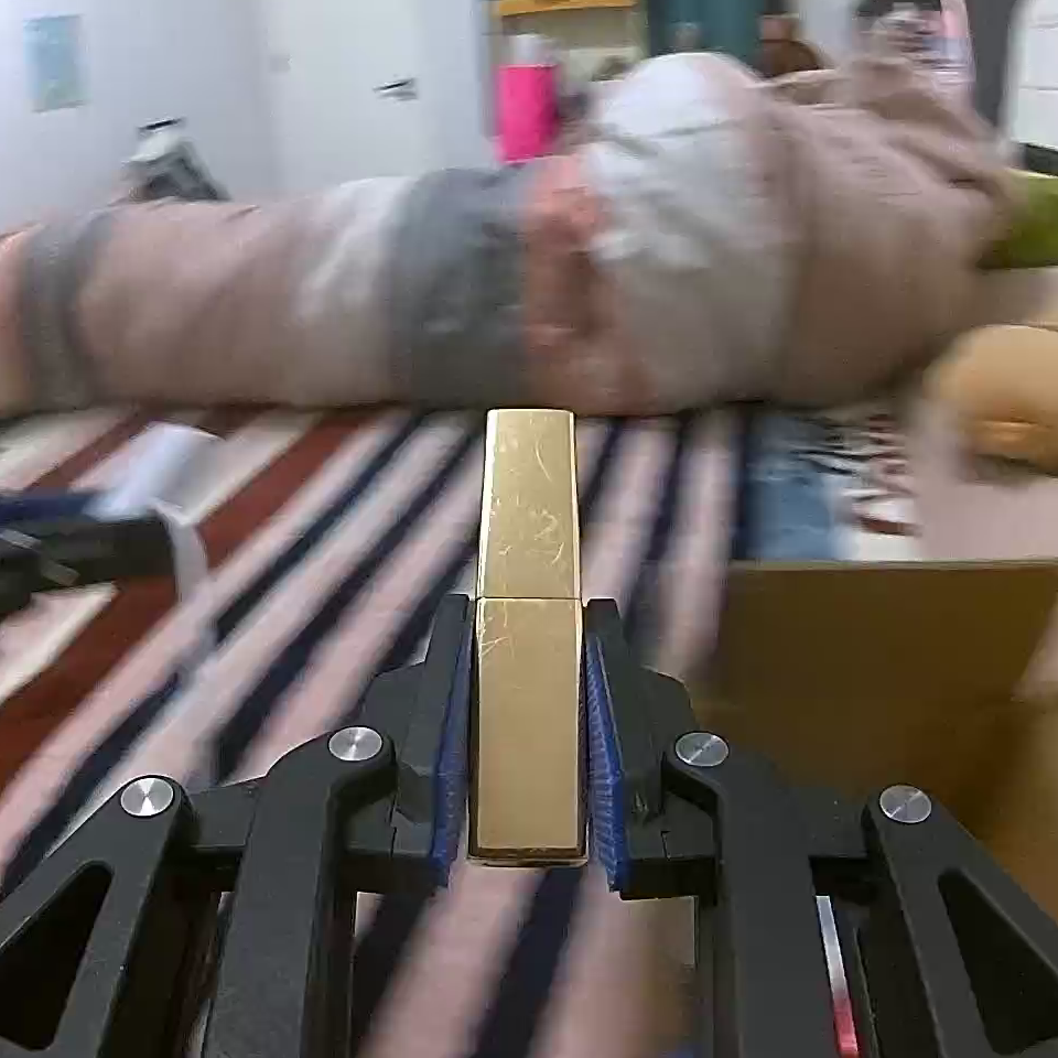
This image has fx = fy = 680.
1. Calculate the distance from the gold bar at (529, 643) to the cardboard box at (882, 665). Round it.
16 centimeters
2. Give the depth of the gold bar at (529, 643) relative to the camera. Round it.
10 centimeters
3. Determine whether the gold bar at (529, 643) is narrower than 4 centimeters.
yes
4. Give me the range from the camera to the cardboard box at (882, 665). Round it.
20 centimeters
